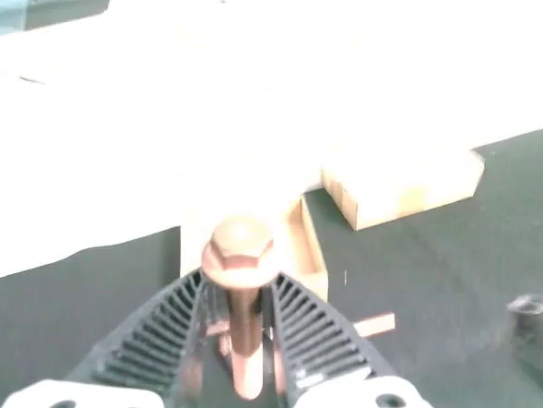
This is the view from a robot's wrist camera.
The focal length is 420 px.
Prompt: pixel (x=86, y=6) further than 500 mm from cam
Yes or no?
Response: No.

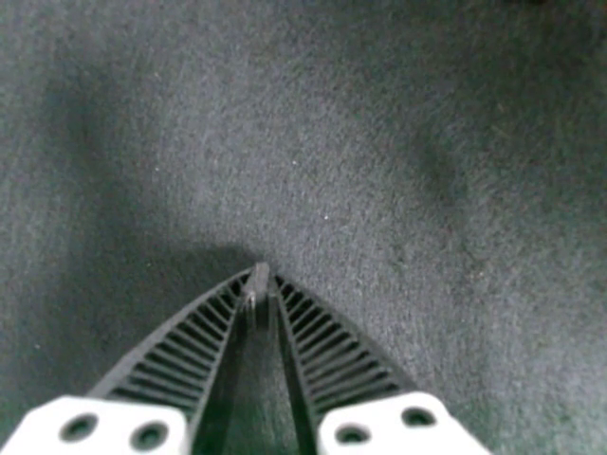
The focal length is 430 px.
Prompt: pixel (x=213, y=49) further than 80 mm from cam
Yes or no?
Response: Yes.

